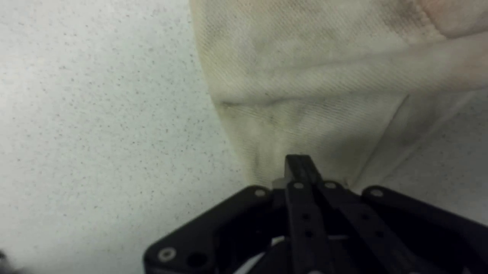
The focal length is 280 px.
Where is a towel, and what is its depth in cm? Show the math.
Position in the image: (341, 76)
Edge pixels: (210, 94), (472, 94)
Size in pixels = 472 - 210 = 262 px
Real size ≈ 16.9 cm
Depth = focal length × real size / size in pixels = 280 × 16.9 / 262 = 18.1 cm
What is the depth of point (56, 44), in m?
0.207
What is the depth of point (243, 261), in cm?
11.4
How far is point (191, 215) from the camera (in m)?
0.266
